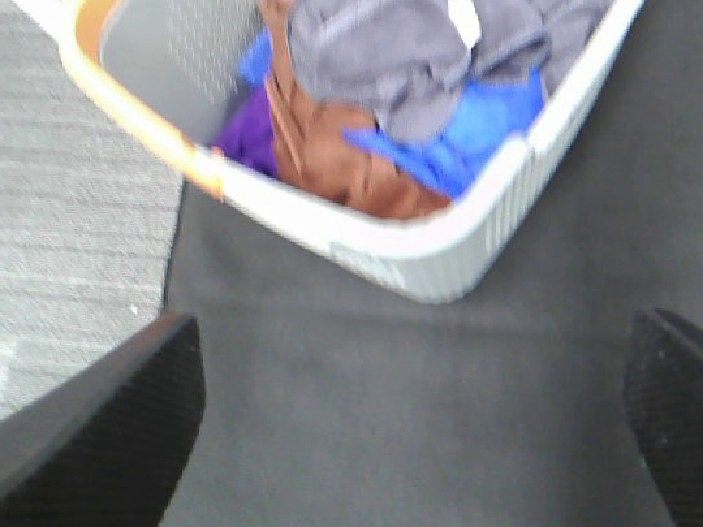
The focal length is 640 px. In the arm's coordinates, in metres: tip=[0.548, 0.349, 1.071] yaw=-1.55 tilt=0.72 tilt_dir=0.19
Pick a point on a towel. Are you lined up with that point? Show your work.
Towel: at (388, 34)
Going straight down, the gripper lands at: (473, 402)
Offset right in the picture: about -0.044 m
Offset up in the picture: about 0.215 m
Picture right, in the arm's axes = (cos(yaw), sin(yaw)) = (cos(-1.55), sin(-1.55)) = (0.021, -1.000)
Picture up, in the arm's axes = (-sin(yaw), cos(yaw)) = (1.000, 0.021)
Move = offset right * picture right + offset up * picture up = -0.044 * (0.021, -1.000) + 0.215 * (1.000, 0.021) = (0.214, 0.049) m
New position = tip + move = (0.548, 0.349) + (0.214, 0.049) = (0.762, 0.398) m
Length of the move = sqrt(0.214^2 + 0.049^2) = 0.220 m
Lined up (within 0.02 m)? 0.220 >= 0.02, so no
